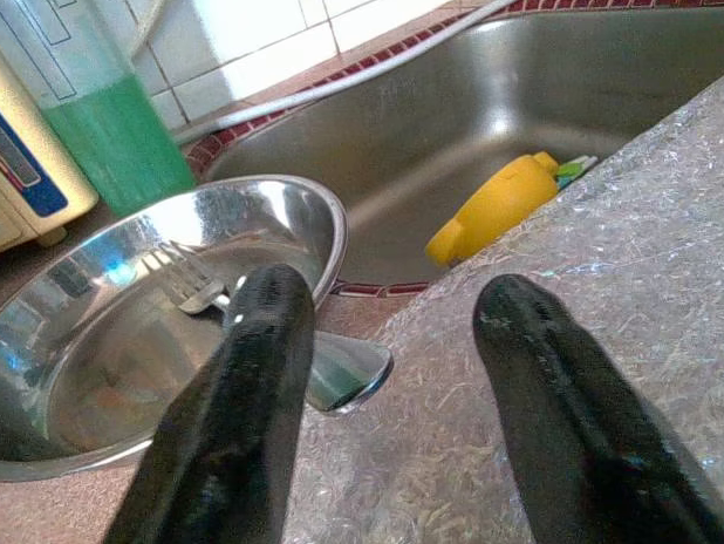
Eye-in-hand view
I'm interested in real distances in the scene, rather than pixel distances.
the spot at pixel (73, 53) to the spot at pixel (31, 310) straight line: 148 mm
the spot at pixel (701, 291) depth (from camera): 133 mm
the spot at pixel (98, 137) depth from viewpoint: 283 mm
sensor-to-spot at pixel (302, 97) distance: 448 mm
